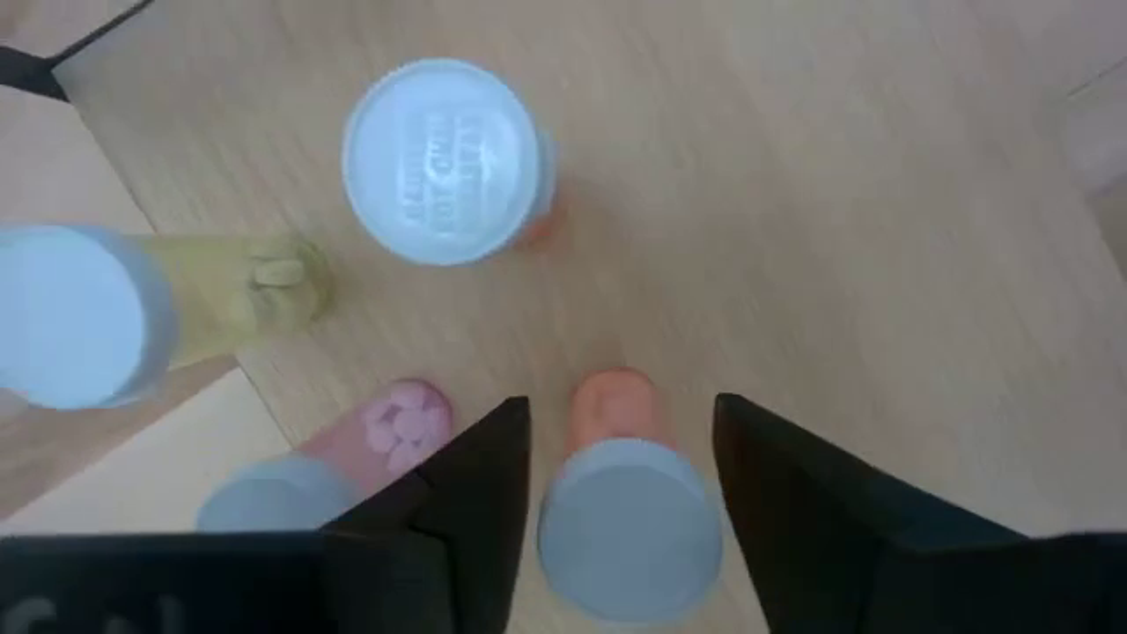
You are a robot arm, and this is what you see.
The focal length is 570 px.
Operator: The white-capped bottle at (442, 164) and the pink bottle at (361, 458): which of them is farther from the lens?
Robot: the pink bottle
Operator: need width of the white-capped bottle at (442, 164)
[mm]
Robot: 25 mm
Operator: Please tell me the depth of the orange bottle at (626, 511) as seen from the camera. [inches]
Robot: 3.0 in
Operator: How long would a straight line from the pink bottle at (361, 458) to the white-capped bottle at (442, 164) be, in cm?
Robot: 5.2 cm
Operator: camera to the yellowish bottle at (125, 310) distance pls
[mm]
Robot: 76 mm
